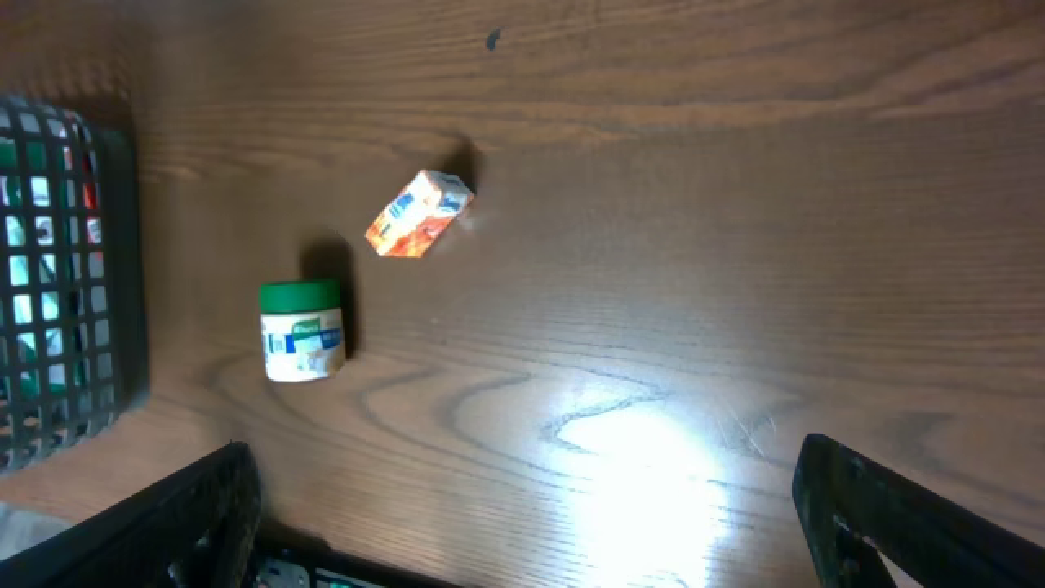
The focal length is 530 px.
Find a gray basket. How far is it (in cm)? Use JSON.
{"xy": [74, 374], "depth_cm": 53.6}
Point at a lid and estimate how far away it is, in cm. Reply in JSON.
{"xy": [284, 296], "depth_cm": 44.3}
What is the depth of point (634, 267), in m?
0.39
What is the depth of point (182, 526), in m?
0.07
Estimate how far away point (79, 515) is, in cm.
70.6
